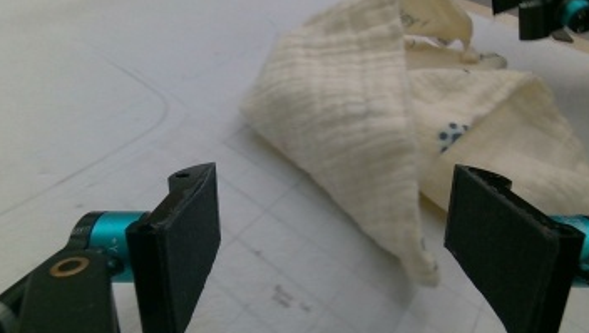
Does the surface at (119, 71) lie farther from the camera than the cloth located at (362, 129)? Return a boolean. True
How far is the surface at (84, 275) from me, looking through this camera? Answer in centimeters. I'd estimate 6.1 cm.
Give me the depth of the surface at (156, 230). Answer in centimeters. Maybe 6.8 cm.
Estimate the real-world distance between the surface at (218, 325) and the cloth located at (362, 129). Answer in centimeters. Roughly 9.6 cm in a straight line.
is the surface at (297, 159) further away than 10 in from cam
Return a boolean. False
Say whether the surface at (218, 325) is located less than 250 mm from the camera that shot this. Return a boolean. True
